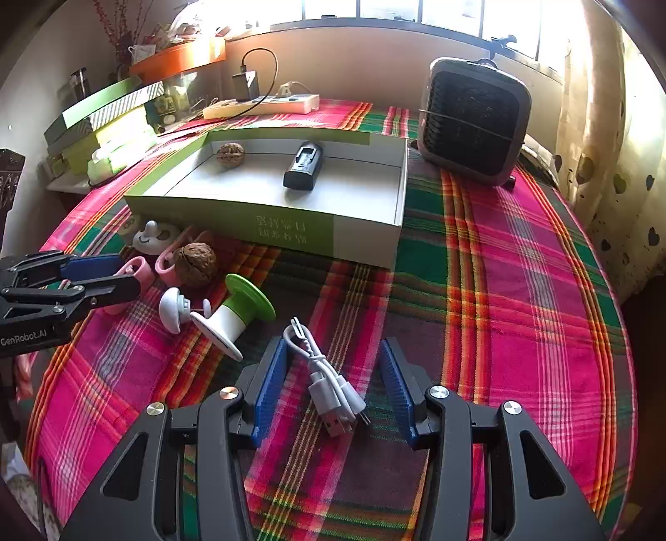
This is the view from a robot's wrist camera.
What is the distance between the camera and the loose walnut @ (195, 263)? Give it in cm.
13.4 cm
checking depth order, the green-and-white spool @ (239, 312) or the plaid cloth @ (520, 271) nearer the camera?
The green-and-white spool
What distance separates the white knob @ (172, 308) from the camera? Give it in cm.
11.7 cm
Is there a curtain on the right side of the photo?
Yes, a pale curtain with a heart pattern hangs on the right side.
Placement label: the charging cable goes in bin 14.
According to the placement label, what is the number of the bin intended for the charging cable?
Bin 14
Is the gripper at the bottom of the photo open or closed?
The gripper is open.
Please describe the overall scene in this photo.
A table beside a window is covered with a colourful checked fabric and holds a shallow open box, a bundled white cable, walnuts and other small items. A dark, box-shaped appliance with a grille stands towards the back right. Two gripper fingers with blue pads extend from the bottom edge, and part of another robotic device is visible on the left.
